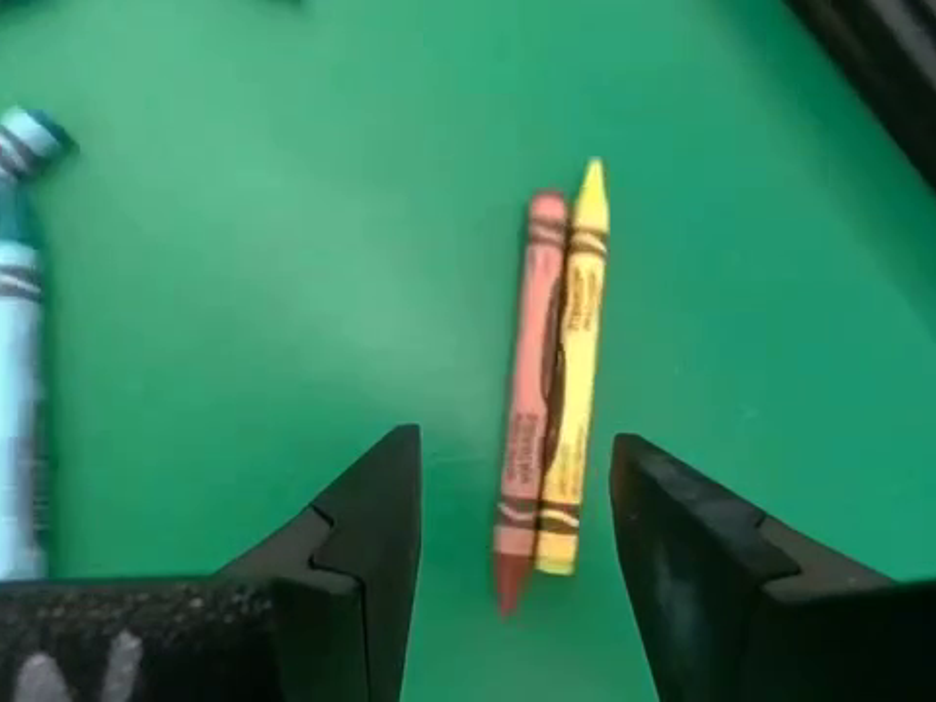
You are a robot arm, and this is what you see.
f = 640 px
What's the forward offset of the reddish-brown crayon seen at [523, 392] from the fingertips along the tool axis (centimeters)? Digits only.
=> 1.7
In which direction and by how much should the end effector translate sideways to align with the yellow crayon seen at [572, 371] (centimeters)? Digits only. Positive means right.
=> 1.1
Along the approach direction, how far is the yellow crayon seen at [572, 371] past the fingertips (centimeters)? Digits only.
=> 1.9
